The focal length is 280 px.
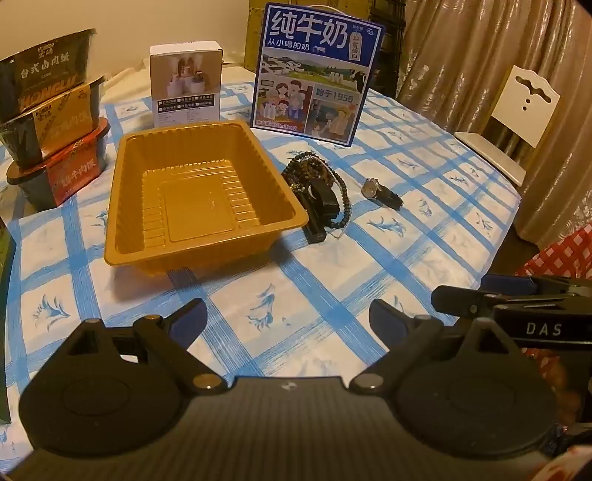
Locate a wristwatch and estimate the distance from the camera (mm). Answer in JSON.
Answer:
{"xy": [381, 192], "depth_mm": 428}

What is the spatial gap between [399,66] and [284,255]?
6.301ft

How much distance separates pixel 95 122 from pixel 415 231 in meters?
0.548

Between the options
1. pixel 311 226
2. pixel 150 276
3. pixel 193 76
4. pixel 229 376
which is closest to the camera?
pixel 229 376

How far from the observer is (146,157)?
15.56 inches

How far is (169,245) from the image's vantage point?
244mm

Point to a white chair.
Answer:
[518,111]

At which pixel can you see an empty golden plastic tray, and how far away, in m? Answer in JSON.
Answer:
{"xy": [122, 207], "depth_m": 0.278}

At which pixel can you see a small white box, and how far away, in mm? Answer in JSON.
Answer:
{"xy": [187, 83], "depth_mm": 420}

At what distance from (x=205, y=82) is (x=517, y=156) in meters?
1.619

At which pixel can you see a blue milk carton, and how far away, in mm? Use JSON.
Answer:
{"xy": [315, 70], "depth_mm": 465}

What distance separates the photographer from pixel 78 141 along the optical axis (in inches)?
12.67

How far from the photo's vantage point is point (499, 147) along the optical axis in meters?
1.209

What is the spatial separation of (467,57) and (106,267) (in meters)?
1.881

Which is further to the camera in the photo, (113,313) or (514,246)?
(514,246)

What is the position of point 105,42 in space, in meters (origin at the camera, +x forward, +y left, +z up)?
(0.742, 0.758, 0.798)

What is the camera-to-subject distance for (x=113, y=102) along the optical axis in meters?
0.617

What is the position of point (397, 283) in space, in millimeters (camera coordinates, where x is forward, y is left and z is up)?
(325, -138, -61)

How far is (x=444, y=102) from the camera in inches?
56.81

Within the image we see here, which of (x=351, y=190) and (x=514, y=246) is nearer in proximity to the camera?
(x=351, y=190)

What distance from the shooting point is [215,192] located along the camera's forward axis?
0.395 meters

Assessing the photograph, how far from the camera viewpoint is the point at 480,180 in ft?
1.986
